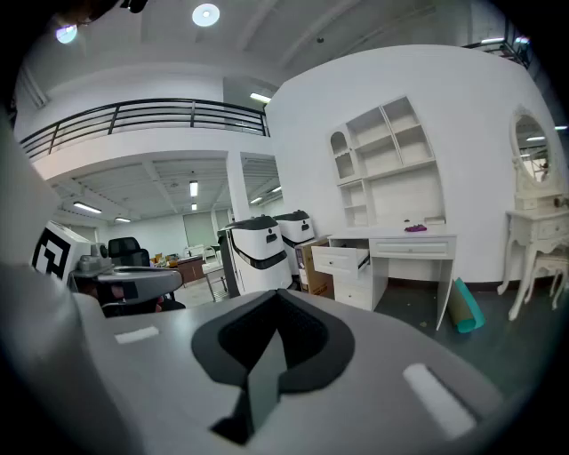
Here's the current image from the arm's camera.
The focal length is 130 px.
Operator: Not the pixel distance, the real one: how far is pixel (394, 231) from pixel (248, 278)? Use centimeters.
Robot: 132.8 cm.
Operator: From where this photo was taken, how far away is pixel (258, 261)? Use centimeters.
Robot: 122.1 cm.
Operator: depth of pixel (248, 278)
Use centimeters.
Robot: 121.9 cm.
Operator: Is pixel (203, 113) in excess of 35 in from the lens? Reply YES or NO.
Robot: YES.
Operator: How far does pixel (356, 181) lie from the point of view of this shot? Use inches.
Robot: 48.9 in.
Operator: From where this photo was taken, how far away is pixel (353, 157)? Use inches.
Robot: 46.6 in.
